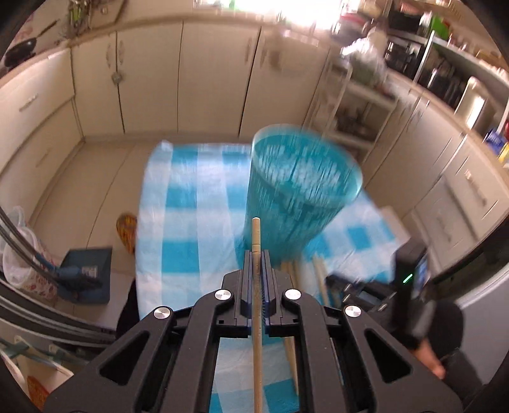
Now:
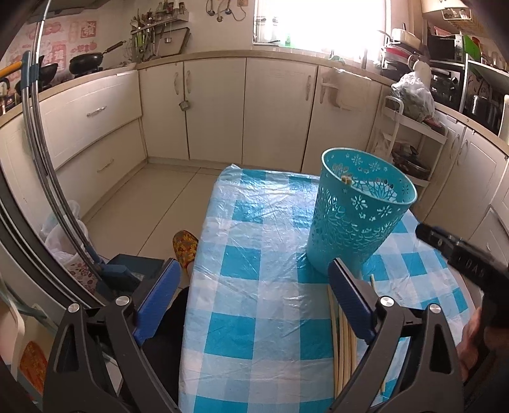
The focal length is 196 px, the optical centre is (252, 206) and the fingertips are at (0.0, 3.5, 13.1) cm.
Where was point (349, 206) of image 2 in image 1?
[282, 205]
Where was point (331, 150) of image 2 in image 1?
[264, 132]
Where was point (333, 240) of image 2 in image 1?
[269, 232]
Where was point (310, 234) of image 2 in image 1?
[246, 222]
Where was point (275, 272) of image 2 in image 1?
[214, 263]
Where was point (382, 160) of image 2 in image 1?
[322, 141]
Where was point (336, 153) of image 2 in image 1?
[269, 139]
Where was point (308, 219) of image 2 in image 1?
[243, 200]
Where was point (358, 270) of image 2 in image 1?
[299, 252]
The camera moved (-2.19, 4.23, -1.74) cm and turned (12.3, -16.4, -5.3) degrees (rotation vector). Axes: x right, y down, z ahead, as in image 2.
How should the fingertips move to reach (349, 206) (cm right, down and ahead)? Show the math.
Match in image 1: (282, 205)
Lens distortion: small
Without the rotation = (282, 205) rotated by (-12.3, 16.4, 5.3) degrees = (343, 256)
Parallax in y = 256 - 206 = 50 px
Pixels from centre = 256 - 206 = 50 px
Depth = (focal length × move down - pixels from centre × move ahead) / parallax = (196 × 4.23 - 50 × (-1.74)) / 50 = (829.08 - (-87)) / 50 = 916.08 / 50 = 18.3 cm
Right of the camera ≈ 9.9 cm
Down from the camera ≈ 0.0 cm
Offset = (right, down, depth) - fingertips = (9.9, 0.0, 18.3) - (0.0, 3.5, 13.1) = (9.9, -3.5, 5.2) cm
If I closed now, would that point be between the fingertips? no
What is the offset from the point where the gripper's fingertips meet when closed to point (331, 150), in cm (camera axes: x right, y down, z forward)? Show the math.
Match in image 1: (264, 132)
Lens distortion: too large to triangulate
Depth ≈ 23.9 cm
Right of the camera ≈ 10.5 cm
Down from the camera ≈ -7.5 cm
Offset = (right, down, depth) - fingertips = (10.5, -7.5, 23.9) - (0.0, 3.5, 13.1) = (10.5, -11.0, 10.8) cm
If I closed now, would that point be between the fingertips? no
